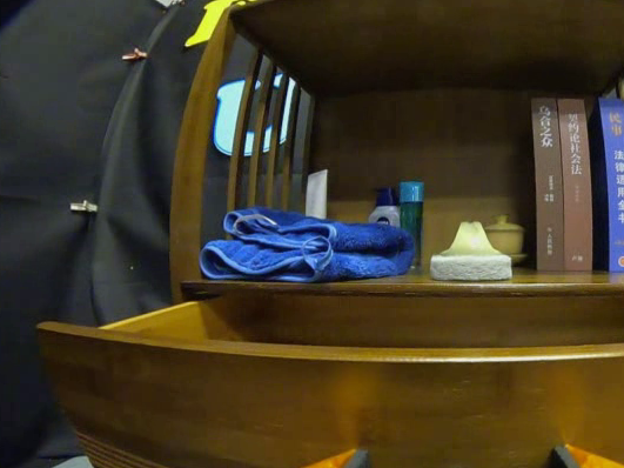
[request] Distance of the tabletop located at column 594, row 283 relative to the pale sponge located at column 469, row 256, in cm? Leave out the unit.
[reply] 10.8
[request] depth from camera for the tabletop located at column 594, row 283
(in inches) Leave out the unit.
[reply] 9.0
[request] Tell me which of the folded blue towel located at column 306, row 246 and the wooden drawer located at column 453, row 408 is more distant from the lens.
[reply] folded blue towel
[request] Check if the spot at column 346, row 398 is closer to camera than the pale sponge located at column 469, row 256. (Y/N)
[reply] Y
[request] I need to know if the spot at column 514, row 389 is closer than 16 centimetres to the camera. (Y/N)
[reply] Y
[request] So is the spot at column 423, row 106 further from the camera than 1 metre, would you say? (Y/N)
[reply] N
